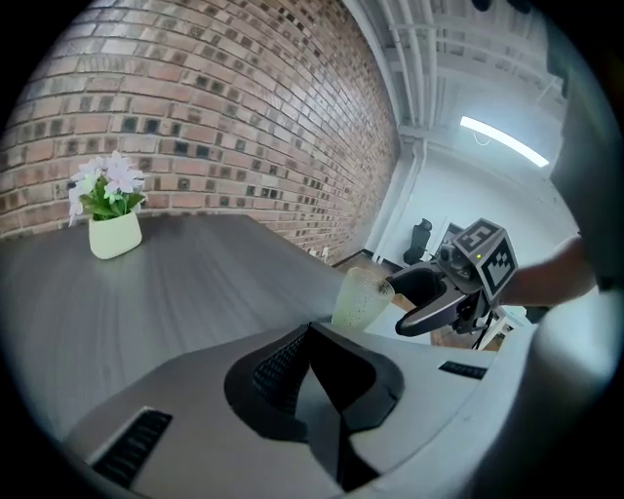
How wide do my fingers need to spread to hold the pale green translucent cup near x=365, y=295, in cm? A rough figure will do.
6
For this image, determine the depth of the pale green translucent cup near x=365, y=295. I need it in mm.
166
